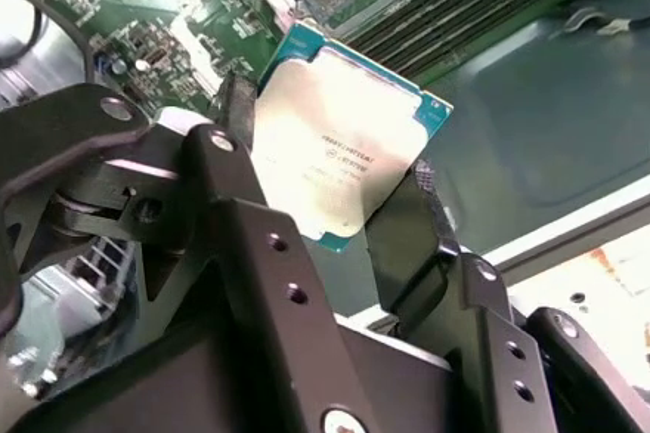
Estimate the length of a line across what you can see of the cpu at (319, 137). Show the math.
Physical size ≈ 4.3 cm
Opposite edges: (254, 100), (397, 181)
Apparent size = √((397 - 254)² + (181 - 100)²) = 164 px
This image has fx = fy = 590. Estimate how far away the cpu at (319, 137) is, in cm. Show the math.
Distance from the camera = focal length · physical size / apparent size = 590 · 4.3 / 164 = 15.5 cm
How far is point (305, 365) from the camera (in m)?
0.07
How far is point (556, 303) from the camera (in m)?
0.40
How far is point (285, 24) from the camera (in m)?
0.30
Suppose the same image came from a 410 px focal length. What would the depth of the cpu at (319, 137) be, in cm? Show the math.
Distance from the camera = focal length · physical size / apparent size = 410 · 4.3 / 164 = 10.8 cm
